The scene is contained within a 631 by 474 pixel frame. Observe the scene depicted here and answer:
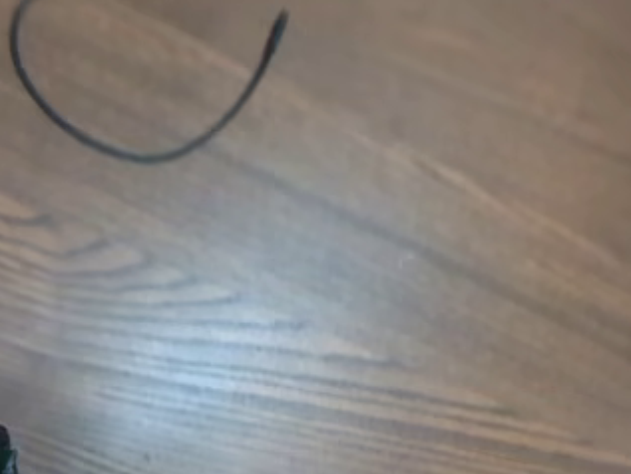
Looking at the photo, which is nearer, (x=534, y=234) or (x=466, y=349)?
(x=466, y=349)

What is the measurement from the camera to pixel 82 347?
1.309ft

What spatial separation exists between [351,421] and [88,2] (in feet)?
1.117

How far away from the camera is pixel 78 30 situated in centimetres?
44.5

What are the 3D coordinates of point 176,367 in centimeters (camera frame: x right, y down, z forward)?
(-8.8, 8.3, 41.4)

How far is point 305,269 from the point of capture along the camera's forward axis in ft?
1.502

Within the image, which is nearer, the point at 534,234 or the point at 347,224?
the point at 347,224

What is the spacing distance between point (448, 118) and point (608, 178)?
6.58 inches

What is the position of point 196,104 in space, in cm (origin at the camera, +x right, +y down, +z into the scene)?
(-8.4, -9.3, 46.0)

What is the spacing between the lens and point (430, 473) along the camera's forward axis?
0.453 m

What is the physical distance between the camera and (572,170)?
56.2 cm

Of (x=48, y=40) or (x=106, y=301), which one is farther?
(x=48, y=40)

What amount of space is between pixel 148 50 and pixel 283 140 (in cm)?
11.3

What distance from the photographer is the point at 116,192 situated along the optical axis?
428mm

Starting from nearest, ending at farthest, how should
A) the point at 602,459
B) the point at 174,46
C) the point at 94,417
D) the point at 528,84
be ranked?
the point at 94,417, the point at 174,46, the point at 602,459, the point at 528,84

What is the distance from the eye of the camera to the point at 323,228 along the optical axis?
470 mm

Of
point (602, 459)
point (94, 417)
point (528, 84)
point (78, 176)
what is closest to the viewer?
point (94, 417)

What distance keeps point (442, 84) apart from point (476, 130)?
4.8 centimetres

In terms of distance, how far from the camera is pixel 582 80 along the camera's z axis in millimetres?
591

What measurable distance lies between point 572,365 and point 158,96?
379 mm

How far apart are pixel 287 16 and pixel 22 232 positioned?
0.814 ft

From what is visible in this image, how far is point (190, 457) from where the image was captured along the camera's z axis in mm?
404

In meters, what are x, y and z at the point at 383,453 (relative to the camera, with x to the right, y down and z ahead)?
(0.047, 0.149, 0.445)
